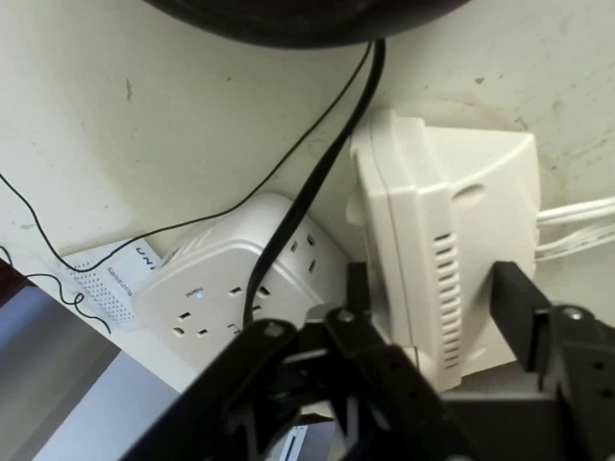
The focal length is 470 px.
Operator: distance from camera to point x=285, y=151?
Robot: It's 21.3 centimetres away.
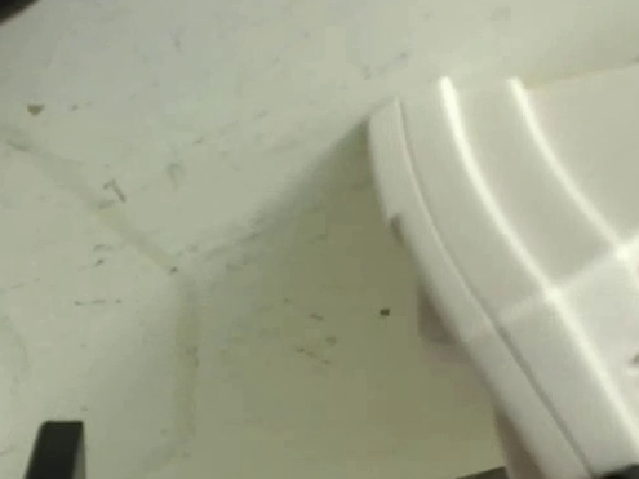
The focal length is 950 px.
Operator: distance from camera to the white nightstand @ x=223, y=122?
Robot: It's 18.9 centimetres away.
